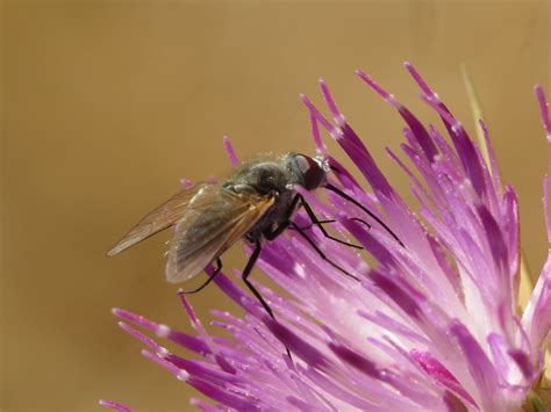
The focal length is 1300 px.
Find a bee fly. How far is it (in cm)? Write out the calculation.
Location: (237, 216)
Endpoints: (109, 255), (337, 188)
Apparent span = sqrt((337 - 109)^2 + (255 - 188)^2) = 238 px
Actual span ≈ 1.0 cm
Depth = focal length * actual span / apparent span = 1300 * 1.0 / 238 = 5.5 cm
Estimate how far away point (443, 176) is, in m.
0.057
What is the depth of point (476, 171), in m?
0.057
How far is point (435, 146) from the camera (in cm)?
5.9
